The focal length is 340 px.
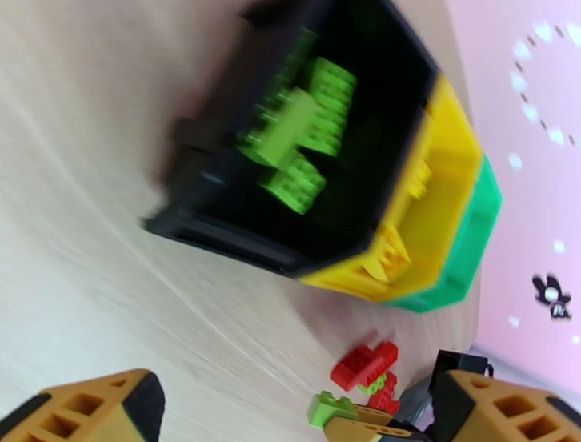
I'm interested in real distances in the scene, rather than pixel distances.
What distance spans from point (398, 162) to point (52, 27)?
0.226m

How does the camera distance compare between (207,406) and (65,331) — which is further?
(207,406)

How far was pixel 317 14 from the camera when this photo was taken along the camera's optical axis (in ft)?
0.438

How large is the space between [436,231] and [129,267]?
0.259 meters

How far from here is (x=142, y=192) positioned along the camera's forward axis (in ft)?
0.615

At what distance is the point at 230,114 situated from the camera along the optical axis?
132 millimetres

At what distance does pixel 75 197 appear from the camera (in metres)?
0.162

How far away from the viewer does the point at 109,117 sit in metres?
0.162

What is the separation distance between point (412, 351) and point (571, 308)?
35.9 cm

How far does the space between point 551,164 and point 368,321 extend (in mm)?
340

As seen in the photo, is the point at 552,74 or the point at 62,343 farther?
the point at 552,74

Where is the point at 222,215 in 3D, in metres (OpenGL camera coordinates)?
(-0.045, 0.004, -0.222)

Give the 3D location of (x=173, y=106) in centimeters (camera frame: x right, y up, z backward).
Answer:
(-7.0, 6.9, -18.4)

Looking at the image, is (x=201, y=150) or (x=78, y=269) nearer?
(x=201, y=150)

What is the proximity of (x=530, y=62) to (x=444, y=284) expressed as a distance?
12.03 inches

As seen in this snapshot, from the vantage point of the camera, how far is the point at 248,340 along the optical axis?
274 mm

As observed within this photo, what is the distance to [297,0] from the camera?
0.139 m

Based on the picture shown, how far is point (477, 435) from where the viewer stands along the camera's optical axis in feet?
0.201

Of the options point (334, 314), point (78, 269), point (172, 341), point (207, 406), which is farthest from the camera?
point (334, 314)

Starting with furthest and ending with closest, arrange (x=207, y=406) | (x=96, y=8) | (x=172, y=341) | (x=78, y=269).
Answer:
(x=207, y=406)
(x=172, y=341)
(x=78, y=269)
(x=96, y=8)

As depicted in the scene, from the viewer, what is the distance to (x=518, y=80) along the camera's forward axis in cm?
32.0

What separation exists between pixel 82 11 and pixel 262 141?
0.455ft

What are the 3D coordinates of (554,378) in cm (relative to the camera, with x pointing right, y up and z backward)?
(73.5, -43.4, -61.7)
